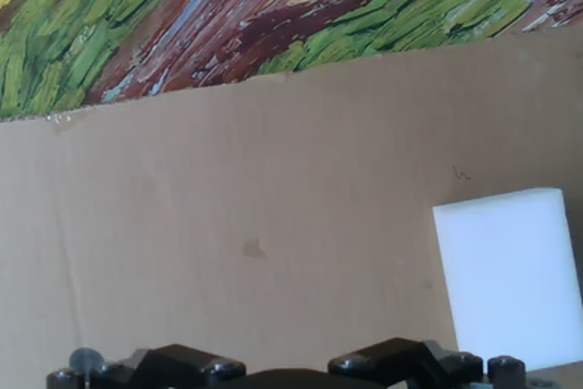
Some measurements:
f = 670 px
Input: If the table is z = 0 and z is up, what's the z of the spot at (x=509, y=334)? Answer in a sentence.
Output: Measured up from the table, the spot at (x=509, y=334) is at 4.1cm.
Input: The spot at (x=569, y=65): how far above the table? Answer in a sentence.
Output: Relative to the table, the height of the spot at (x=569, y=65) is 0.0cm.
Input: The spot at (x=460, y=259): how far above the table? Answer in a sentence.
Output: Measured up from the table, the spot at (x=460, y=259) is at 3.5cm.
